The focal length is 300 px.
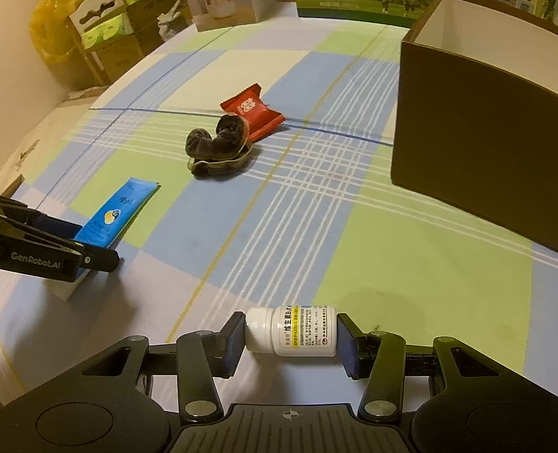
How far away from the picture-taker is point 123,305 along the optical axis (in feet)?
0.68

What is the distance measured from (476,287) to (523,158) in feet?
0.29

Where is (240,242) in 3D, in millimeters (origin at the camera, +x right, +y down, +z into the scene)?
(-28, 11, 222)

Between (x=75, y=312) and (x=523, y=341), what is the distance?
13.34 inches

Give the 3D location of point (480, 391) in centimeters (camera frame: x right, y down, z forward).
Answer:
(4.7, 3.8, 5.2)

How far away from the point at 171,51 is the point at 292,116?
377 mm

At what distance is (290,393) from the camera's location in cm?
15.5

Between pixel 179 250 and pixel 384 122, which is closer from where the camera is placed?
pixel 179 250

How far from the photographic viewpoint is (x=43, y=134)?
111.3cm

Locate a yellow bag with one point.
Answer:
(51, 25)

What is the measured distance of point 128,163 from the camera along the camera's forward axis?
0.31 m

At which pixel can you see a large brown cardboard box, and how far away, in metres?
(495, 127), 0.138 metres

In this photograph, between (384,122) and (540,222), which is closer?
(540,222)

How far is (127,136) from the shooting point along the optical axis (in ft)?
1.14

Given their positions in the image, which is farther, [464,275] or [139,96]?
[139,96]

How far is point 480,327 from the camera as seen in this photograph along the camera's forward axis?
0.15 metres

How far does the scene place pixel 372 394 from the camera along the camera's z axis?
6.0cm

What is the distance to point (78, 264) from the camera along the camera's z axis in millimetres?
163

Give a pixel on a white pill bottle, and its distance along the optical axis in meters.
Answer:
(294,330), 0.129 meters

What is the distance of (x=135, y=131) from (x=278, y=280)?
286 mm
